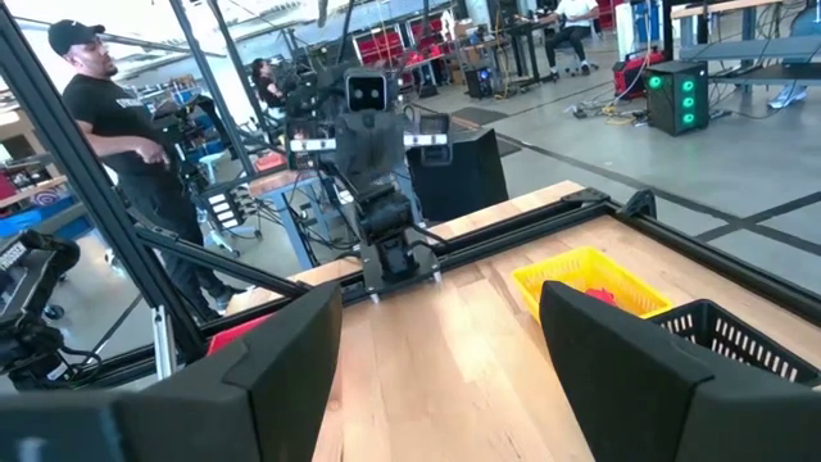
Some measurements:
Question: In a straight line, how far is the black basket at (699, 321) from the fingertips?
Answer: roughly 397 mm

